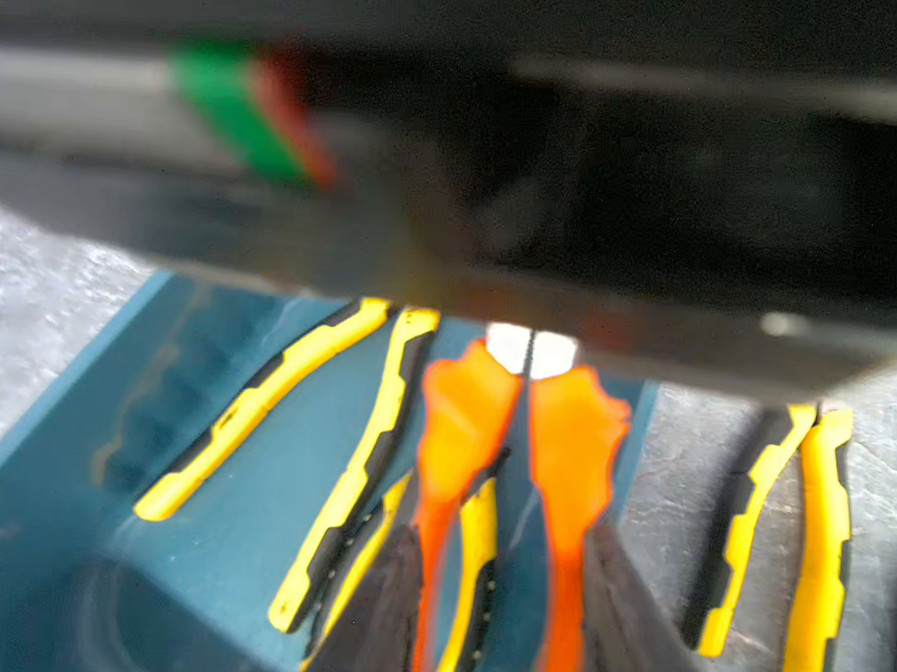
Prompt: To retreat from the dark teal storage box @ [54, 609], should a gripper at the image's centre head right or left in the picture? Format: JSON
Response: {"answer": "right"}

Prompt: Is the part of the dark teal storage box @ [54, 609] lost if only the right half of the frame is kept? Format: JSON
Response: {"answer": "yes"}

